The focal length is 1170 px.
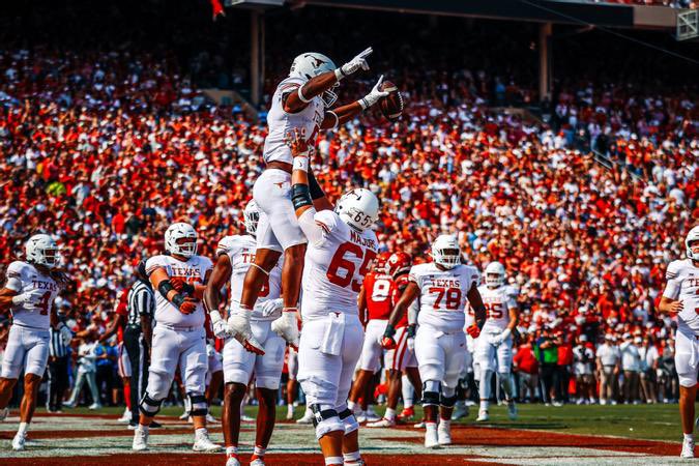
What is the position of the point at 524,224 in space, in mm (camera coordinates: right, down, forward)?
(4225, -212, 28141)

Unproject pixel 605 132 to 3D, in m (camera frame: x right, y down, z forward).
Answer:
(7.76, -3.06, 35.34)

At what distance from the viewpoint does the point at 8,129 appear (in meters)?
27.2

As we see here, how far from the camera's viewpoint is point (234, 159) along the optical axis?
2828 centimetres

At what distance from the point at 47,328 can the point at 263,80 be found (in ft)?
74.9

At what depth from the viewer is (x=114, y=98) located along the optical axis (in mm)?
30391

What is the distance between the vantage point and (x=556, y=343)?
77.3 feet

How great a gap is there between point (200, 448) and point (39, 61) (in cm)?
2196

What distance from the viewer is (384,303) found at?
634 inches

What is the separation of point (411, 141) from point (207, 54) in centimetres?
737

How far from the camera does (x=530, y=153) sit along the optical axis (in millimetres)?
31797

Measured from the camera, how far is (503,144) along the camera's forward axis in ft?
106

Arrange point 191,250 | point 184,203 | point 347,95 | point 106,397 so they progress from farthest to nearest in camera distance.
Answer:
point 347,95
point 184,203
point 106,397
point 191,250

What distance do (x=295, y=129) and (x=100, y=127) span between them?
20065mm

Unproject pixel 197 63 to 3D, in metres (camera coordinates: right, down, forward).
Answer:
(-4.46, -4.96, 34.16)

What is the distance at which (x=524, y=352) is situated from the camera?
22.8m

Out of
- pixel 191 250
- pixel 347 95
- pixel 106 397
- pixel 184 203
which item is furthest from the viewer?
pixel 347 95

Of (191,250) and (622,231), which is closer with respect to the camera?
(191,250)

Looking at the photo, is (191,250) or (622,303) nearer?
(191,250)

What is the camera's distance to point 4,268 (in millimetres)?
20297

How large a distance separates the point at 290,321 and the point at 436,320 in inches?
173

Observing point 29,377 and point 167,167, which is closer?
point 29,377

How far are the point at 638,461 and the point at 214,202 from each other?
17076 millimetres
